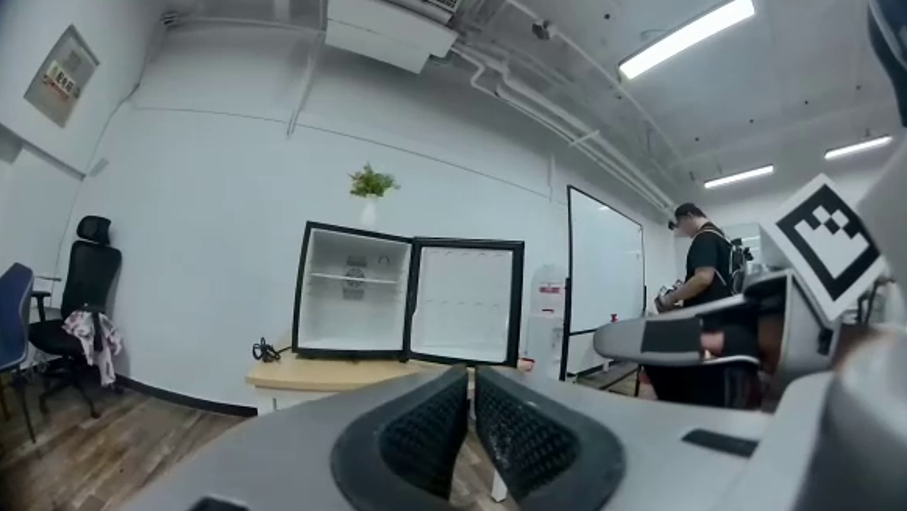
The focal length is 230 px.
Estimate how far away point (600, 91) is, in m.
2.704
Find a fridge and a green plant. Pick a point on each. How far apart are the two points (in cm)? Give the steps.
Fridge: pixel (372, 296), depth ~ 104.3 cm
Green plant: pixel (369, 185), depth ~ 102.6 cm
Gap in the image plane ~ 51.8 cm
Depth gap = 104.3 - 102.6 = 1.7 cm
Straight-line distance = sqrt(gap in the image plane**2 + depth gap**2) = sqrt(51.8**2 + 1.7**2) = 51.8 cm
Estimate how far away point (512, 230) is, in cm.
235.1
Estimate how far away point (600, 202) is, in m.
1.603
